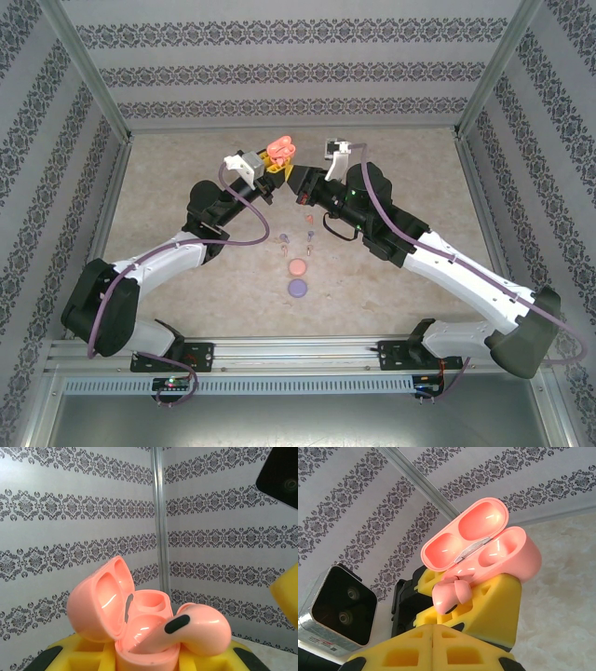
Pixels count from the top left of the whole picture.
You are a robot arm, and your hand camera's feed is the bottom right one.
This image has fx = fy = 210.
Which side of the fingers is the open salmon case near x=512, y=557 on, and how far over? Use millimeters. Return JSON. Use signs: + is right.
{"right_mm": 40}
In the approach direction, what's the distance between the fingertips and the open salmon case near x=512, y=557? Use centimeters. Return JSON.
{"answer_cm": 2.5}
